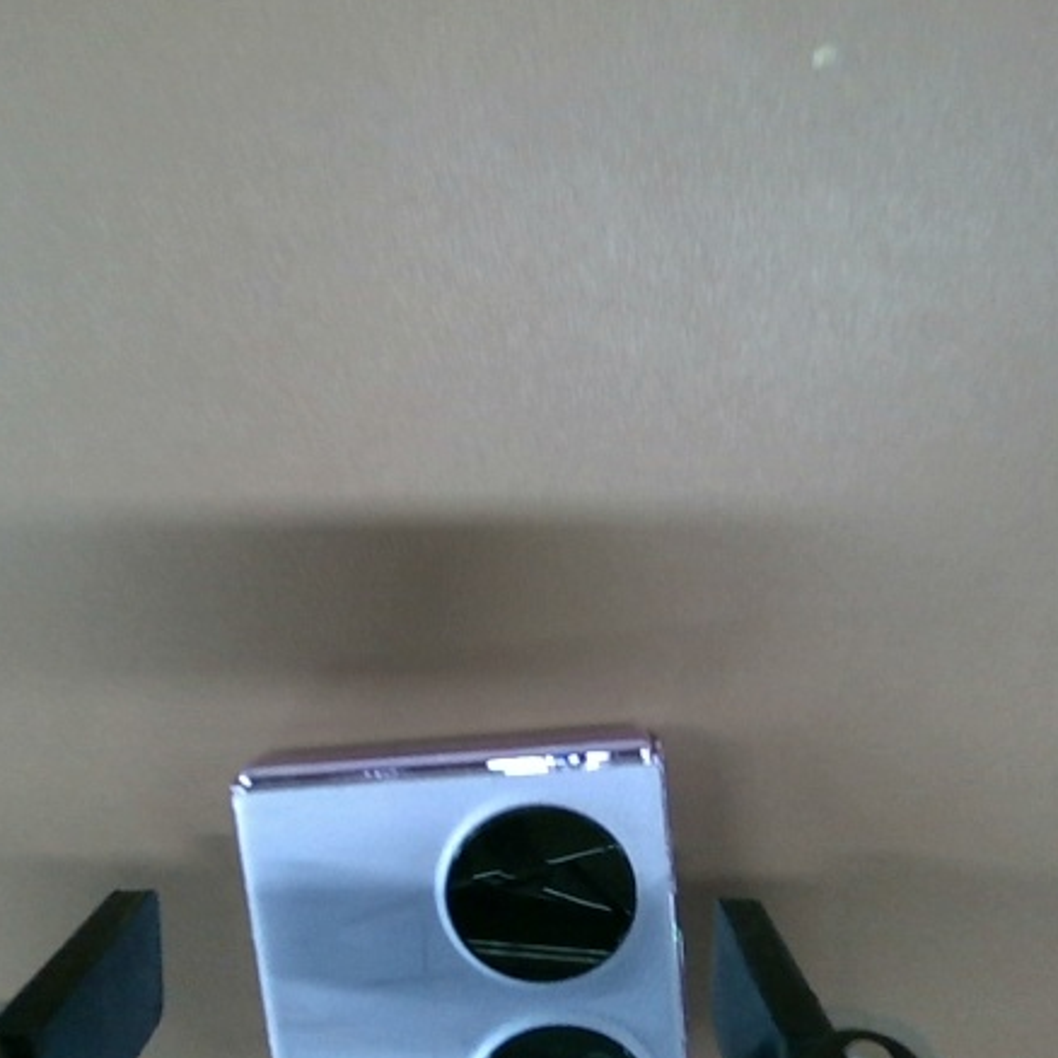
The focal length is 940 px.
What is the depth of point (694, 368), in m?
0.156
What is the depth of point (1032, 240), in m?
0.150
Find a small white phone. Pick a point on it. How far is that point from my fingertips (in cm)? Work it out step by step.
Where the fingertips would meet: pixel (439, 917), depth: about 16.4 cm
Small white phone: pixel (460, 897), depth: about 15.6 cm
Forward = object depth - fingertip depth = 15.6 - 16.4 = -0.8 cm
Right of the fingertips: about 0.4 cm
Down from the fingertips: about -0.6 cm
Straight-line distance = sqrt(forward^2 + right^2 + down^2) = sqrt((-0.8)^2 + 0.4^2 + (-0.6)^2) = 1.1 cm
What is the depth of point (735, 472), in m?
0.158
